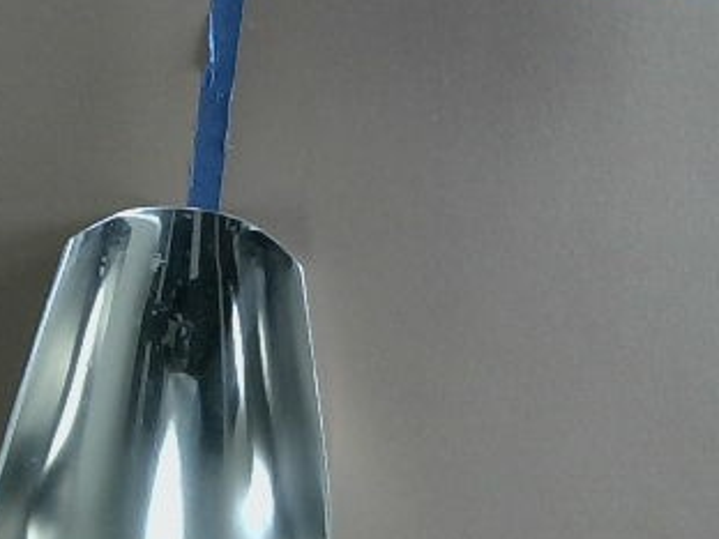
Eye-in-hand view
I want to know how far pixel (97, 268) is from the camera.

about 312 millimetres

how far is the empty steel scoop located at (155, 489) from pixel (284, 487) in real life

about 37 millimetres

camera to pixel (125, 226) distance pls

about 316 millimetres

From where this photo was taken, how far away is pixel (515, 302)?

about 340 millimetres

Find the depth of the empty steel scoop located at (155, 489).

about 304 millimetres

Find the distance between pixel (381, 210) and the camera.

about 333 millimetres

